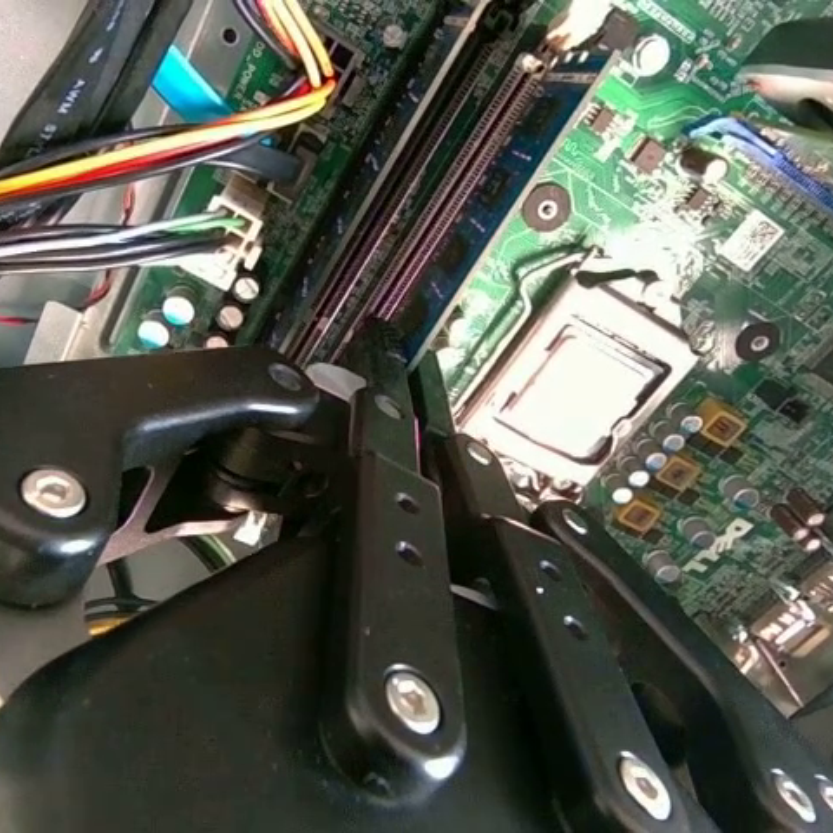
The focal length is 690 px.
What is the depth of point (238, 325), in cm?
17.3
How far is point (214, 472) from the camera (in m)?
0.112
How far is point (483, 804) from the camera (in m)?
0.067
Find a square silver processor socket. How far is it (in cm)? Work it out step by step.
Pixel: (594, 365)
Endpoints: (512, 459), (643, 308)
Size in the image = sqrt((643 - 512)**2 + (459 - 308)**2) = 200 px
True size ~ 5.5 cm
Depth = focal length * true size / size in the image = 690 * 5.5 / 200 = 19.0 cm
